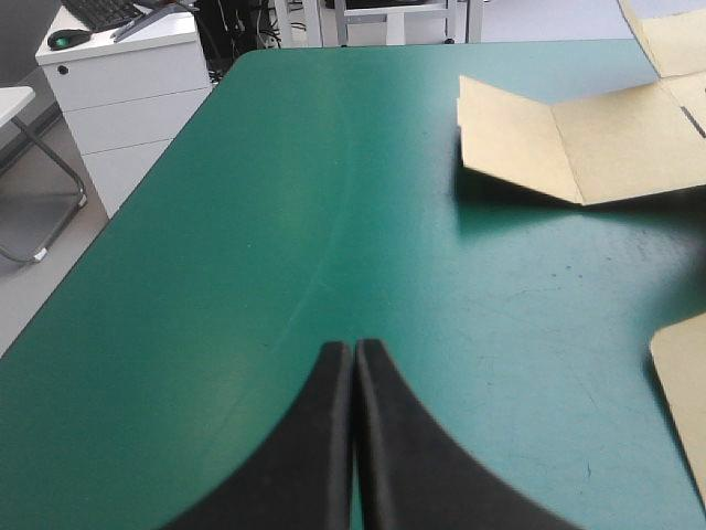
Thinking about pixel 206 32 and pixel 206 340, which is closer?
pixel 206 340

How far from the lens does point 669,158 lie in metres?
0.43

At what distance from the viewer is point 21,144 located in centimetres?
233.2

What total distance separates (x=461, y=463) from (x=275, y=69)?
2.204 feet

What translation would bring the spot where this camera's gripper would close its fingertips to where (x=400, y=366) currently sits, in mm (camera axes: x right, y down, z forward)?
(29, 44, 203)

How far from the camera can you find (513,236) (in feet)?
1.32

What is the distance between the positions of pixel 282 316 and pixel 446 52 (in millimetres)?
464

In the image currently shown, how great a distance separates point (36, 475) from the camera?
0.947 feet

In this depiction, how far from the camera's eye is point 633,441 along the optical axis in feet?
0.91

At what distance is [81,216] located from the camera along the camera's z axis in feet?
6.34

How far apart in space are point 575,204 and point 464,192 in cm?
8.5

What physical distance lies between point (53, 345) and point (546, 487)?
0.31 m

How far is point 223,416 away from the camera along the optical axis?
0.31 meters

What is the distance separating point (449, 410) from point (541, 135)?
29.4 centimetres

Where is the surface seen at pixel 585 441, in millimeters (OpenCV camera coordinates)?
(119, 103, 278)

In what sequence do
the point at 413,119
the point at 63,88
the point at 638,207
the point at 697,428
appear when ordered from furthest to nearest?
the point at 63,88 > the point at 413,119 > the point at 638,207 > the point at 697,428

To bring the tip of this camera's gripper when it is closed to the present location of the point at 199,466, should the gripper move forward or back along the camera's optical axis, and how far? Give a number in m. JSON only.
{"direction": "forward", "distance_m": 0.165}

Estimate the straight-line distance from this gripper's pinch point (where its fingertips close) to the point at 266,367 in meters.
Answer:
0.22

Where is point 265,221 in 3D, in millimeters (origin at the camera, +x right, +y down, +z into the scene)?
(-68, -13, 445)

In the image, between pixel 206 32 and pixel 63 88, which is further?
pixel 206 32

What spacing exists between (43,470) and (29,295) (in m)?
1.56

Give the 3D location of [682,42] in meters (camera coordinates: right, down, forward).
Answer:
(0.309, -0.181, 0.511)

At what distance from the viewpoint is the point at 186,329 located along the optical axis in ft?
1.18

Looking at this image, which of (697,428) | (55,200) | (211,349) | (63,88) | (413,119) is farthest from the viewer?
(55,200)

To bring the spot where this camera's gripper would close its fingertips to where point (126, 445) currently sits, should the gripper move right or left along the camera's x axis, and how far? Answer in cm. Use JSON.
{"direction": "left", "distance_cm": 12.2}

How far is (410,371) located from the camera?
1.046 ft

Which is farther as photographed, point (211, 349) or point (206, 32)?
point (206, 32)
